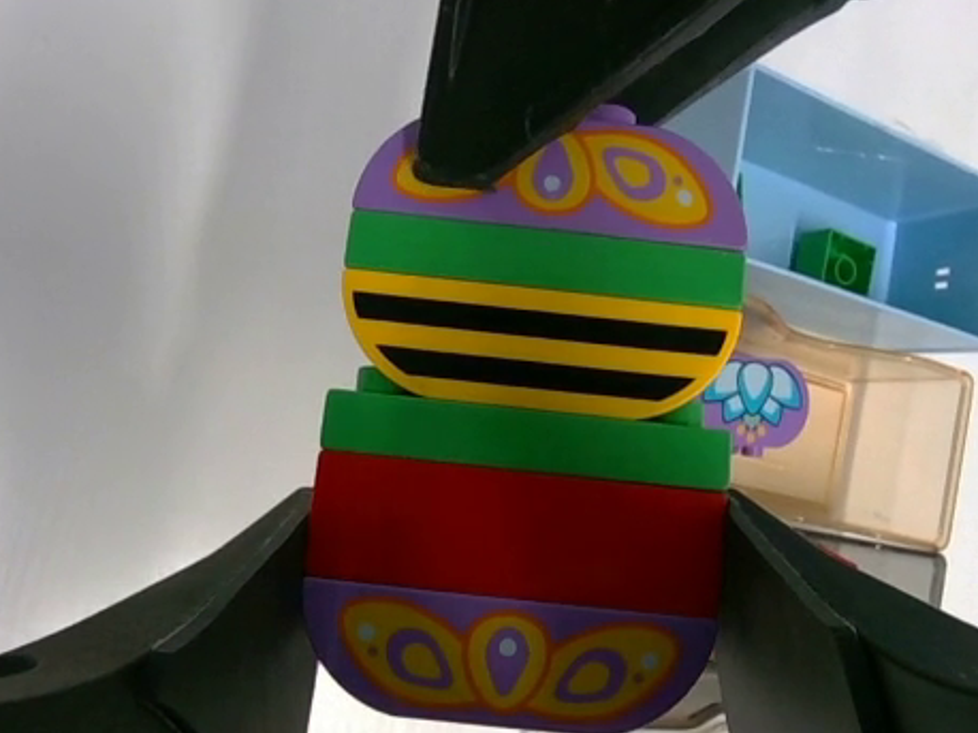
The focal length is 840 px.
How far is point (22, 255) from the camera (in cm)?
26.8
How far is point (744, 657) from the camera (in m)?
0.118
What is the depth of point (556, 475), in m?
0.125
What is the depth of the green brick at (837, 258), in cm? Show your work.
Actual size ~ 3.9 cm
Opposite edges: (796, 245), (873, 270)
Size in pixels = sqrt((873 - 796)**2 + (270 - 245)**2) = 81 px
Distance = focal length * actual size / size in pixels = 840 * 3.9 / 81 = 40.4 cm
